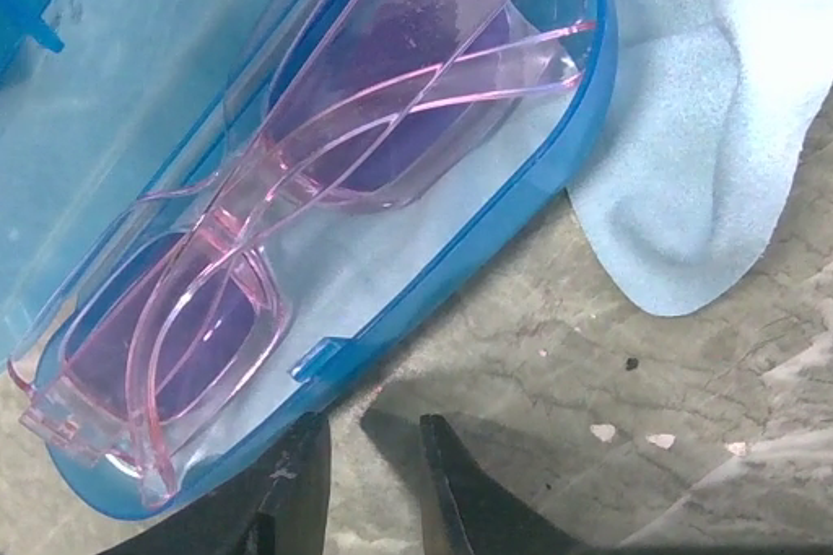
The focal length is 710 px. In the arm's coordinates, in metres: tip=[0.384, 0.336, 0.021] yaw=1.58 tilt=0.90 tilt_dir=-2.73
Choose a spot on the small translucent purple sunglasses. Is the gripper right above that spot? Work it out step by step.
Small translucent purple sunglasses: at (296, 196)
Where the gripper would land: (391, 419)
Error right in the picture ≈ -0.010 m
Error up in the picture ≈ 0.047 m
Picture right, in the arm's axes = (cos(yaw), sin(yaw)) = (cos(1.58), sin(1.58)) = (-0.009, 1.000)
Picture up, in the arm's axes = (-sin(yaw), cos(yaw)) = (-1.000, -0.009)
Move = error right × picture right + error up × picture up = -0.010 × (-0.009, 1.000) + 0.047 × (-1.000, -0.009) = (-0.047, -0.010) m
New position = tip + move = (0.384, 0.336) + (-0.047, -0.010) = (0.337, 0.326) m
Length of the move = √((-0.047)² + (-0.010)²) = 0.048 m
Lined up (within 0.02 m)? 0.048 ≥ 0.02, so no
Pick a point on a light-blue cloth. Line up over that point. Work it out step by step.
Light-blue cloth: at (702, 163)
Where the gripper would land: (391, 419)
Error right in the picture ≈ 0.063 m
Error up in the picture ≈ 0.050 m
Picture right, in the arm's axes = (cos(yaw), sin(yaw)) = (cos(1.58), sin(1.58)) = (-0.009, 1.000)
Picture up, in the arm's axes = (-sin(yaw), cos(yaw)) = (-1.000, -0.009)
Move = error right × picture right + error up × picture up = 0.063 × (-0.009, 1.000) + 0.050 × (-1.000, -0.009) = (-0.051, 0.063) m
New position = tip + move = (0.384, 0.336) + (-0.051, 0.063) = (0.333, 0.399) m
Length of the move = √((-0.051)² + 0.063²) = 0.081 m
Already lined up (within 0.02 m)? 0.081 ≥ 0.02, so no
